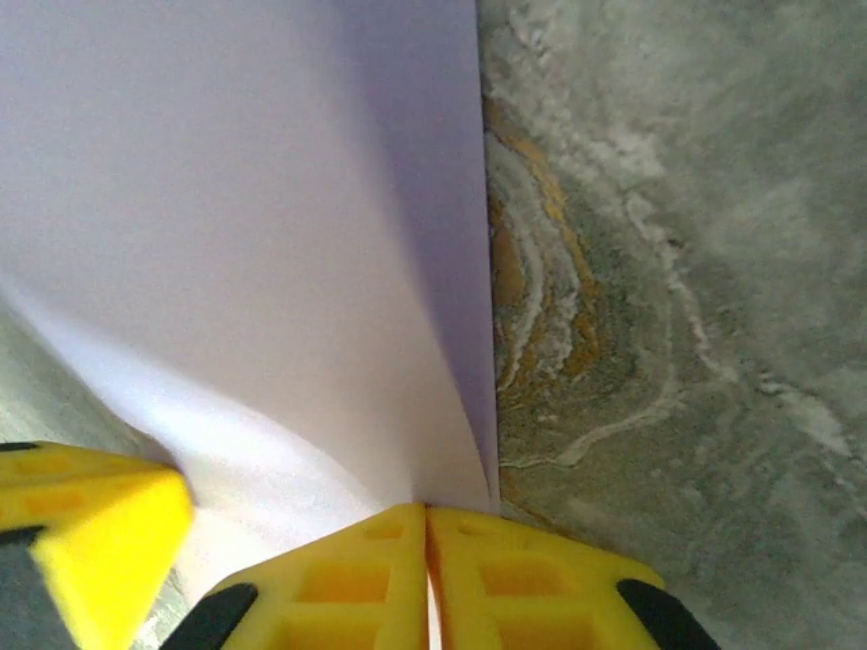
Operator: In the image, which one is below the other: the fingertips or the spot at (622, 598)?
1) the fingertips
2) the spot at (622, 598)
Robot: 2
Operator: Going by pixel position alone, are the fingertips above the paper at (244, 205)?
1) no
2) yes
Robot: 1
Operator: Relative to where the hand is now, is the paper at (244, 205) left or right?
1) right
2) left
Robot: 2
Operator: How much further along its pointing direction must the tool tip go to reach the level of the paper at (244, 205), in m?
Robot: 0.008 m.
